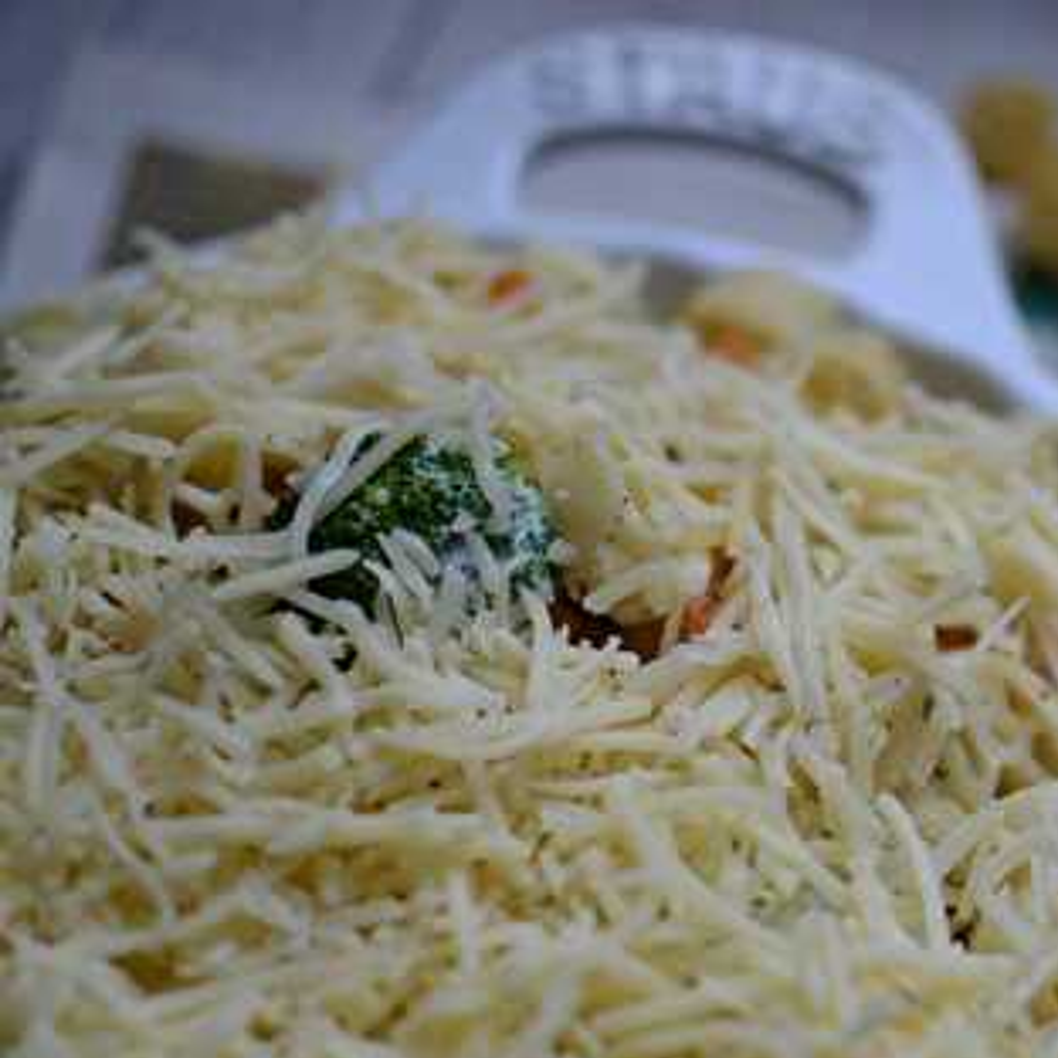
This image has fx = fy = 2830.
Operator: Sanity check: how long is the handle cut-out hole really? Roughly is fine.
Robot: 6cm
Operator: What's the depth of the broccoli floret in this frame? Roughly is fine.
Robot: 32cm
